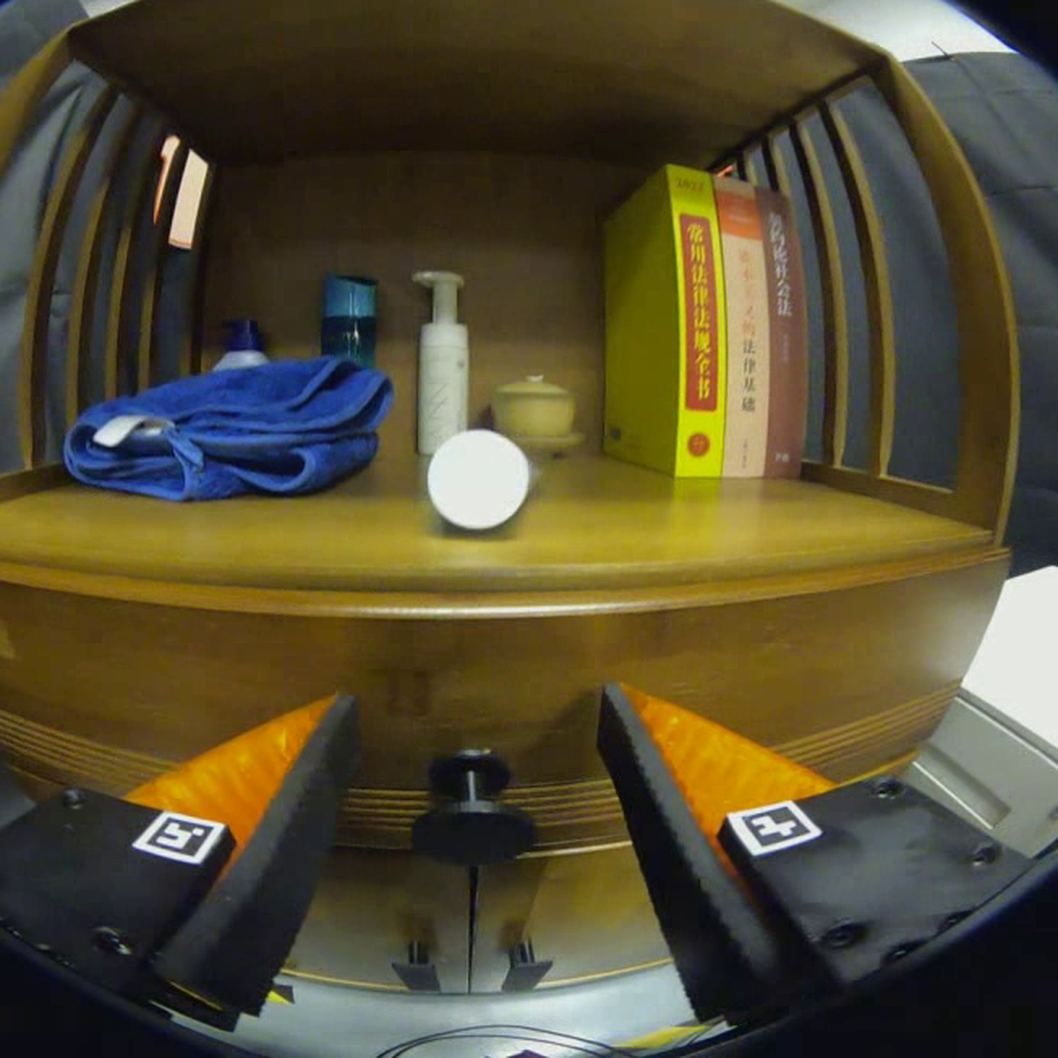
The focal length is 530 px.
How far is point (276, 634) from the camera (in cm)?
14.7
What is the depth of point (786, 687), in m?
0.162
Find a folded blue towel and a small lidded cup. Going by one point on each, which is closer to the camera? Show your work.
Folded blue towel: pixel (230, 435), depth: about 25.1 cm
Small lidded cup: pixel (535, 407), depth: about 43.9 cm
Comparison: 25.1 < 43.9
Closer to the camera: folded blue towel
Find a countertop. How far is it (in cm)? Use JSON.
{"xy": [691, 530], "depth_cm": 20.6}
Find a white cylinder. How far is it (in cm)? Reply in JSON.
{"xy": [478, 478], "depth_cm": 20.1}
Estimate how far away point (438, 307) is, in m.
0.464
